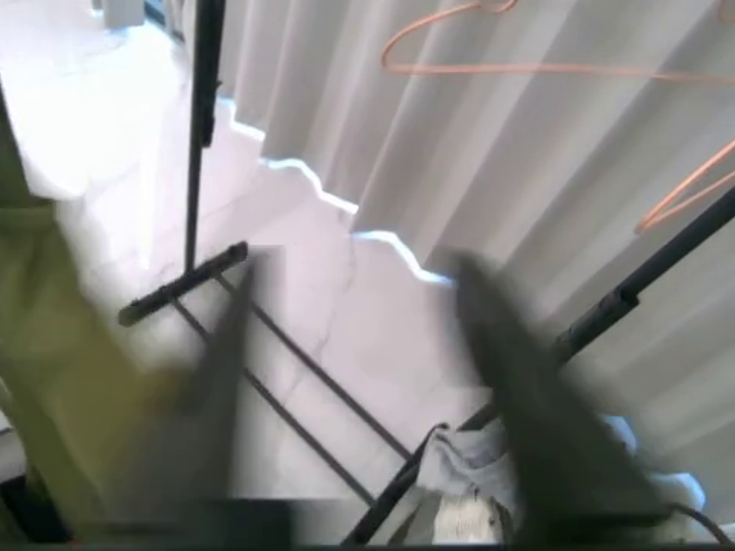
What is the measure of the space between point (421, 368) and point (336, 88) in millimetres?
829

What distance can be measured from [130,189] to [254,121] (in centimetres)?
51.3

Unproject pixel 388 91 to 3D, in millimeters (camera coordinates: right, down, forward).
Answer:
(50, -492, 1329)

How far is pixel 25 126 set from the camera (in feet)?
4.604

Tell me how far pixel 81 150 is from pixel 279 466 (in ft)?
3.627

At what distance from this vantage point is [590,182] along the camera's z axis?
1120 millimetres

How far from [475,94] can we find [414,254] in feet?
1.718

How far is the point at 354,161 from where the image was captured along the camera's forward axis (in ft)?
4.956

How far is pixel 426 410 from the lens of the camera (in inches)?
50.05

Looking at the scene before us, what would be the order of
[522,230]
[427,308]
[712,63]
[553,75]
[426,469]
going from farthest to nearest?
[427,308], [522,230], [553,75], [712,63], [426,469]

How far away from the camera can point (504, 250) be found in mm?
1324

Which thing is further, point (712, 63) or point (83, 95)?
point (83, 95)

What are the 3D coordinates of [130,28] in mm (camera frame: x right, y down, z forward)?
(-939, -984, 1866)

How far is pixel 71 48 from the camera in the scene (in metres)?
1.692

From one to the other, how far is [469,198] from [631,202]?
37.8 cm

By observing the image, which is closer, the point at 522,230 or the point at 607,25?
the point at 607,25

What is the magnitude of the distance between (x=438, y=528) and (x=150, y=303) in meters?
0.819

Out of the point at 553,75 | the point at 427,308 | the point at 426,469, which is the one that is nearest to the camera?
the point at 426,469

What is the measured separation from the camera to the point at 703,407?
4.006 ft

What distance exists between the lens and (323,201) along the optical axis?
63.56 inches

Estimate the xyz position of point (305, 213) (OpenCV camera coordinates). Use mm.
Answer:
(-201, -197, 1556)

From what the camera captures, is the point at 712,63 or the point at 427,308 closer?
the point at 712,63

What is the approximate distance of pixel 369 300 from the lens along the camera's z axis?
1429mm
